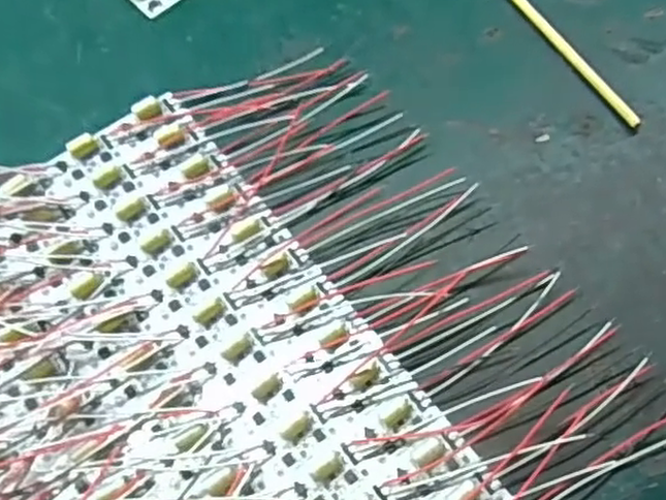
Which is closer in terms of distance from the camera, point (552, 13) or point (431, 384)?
point (431, 384)

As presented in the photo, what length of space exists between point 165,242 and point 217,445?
103mm

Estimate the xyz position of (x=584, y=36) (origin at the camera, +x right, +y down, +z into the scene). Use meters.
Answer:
(0.134, -0.113, 0.371)

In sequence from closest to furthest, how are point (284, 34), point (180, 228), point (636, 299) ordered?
point (636, 299)
point (180, 228)
point (284, 34)

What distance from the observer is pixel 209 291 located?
34.0 cm

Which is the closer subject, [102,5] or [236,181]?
[236,181]

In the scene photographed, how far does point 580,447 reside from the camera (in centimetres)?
27.2

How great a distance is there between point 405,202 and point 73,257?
0.504 ft

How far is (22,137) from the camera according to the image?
15.90 inches

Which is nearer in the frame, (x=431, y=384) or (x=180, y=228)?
(x=431, y=384)

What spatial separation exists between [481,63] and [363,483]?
223 mm

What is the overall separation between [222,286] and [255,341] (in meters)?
0.03

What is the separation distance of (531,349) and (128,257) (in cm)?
19.0

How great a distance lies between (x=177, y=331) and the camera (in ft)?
1.09

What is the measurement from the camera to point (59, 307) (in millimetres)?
349

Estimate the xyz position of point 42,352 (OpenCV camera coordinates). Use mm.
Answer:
(-121, 47, 338)

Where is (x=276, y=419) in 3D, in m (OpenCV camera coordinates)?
(-0.022, 0.072, 0.304)

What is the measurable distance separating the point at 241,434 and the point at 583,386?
0.476ft

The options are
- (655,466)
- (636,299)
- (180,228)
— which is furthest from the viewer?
(180,228)

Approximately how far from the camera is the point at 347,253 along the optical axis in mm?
337

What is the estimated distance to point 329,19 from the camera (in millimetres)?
410

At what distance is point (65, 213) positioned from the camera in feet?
1.23

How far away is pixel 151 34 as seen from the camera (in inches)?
16.73
